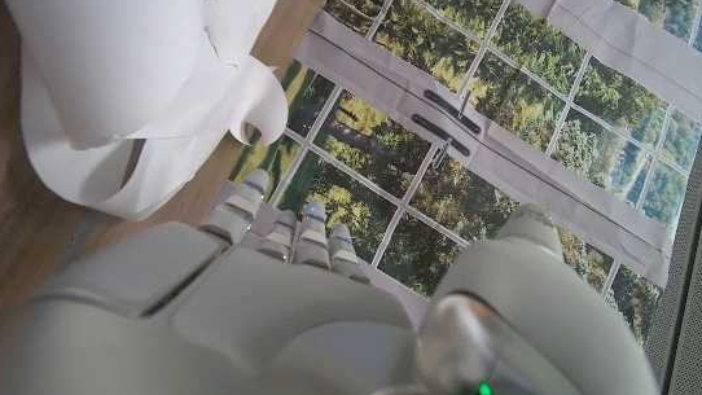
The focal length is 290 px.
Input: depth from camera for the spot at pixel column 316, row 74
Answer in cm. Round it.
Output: 52 centimetres
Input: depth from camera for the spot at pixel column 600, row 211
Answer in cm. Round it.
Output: 53 centimetres
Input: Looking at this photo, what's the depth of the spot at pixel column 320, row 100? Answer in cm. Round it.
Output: 52 centimetres
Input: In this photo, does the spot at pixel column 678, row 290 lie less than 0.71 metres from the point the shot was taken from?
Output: No
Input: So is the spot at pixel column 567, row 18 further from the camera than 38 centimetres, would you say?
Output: Yes
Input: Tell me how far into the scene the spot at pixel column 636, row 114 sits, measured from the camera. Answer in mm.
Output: 559 millimetres
